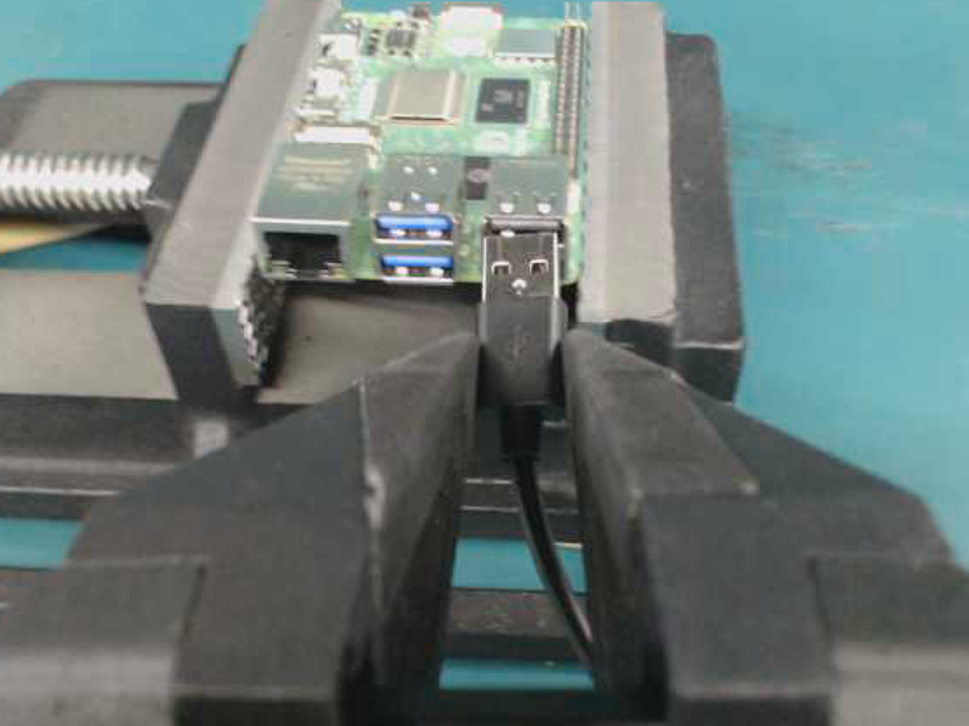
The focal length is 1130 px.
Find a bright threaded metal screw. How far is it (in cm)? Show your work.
Position in the image: (93, 185)
Endpoints: (66, 215), (68, 154)
Size in pixels = sqrt((68 - 66)^2 + (215 - 154)^2) = 61 px
Real size: about 1.3 cm
Distance = focal length * real size / size in pixels = 1130 * 1.3 / 61 = 24.1 cm
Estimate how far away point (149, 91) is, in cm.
28.0
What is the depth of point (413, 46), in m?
0.247
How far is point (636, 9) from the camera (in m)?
0.257
